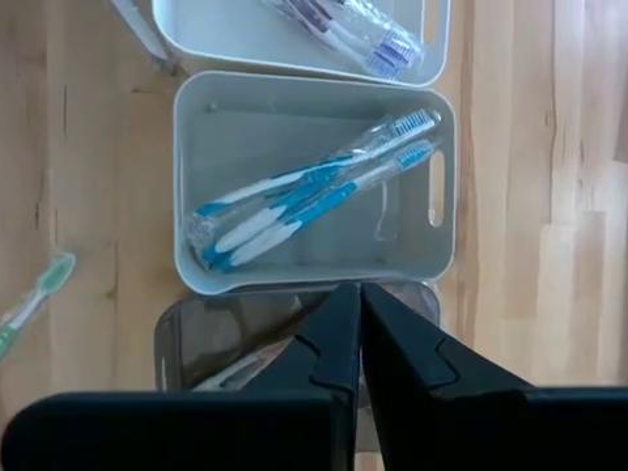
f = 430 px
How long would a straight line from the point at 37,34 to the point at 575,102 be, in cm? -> 48.1
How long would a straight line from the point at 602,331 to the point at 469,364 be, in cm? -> 49.5
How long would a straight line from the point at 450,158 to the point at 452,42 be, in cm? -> 14.7
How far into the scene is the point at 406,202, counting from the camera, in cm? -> 36.2
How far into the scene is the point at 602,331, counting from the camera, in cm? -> 45.6
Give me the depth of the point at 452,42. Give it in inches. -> 15.3
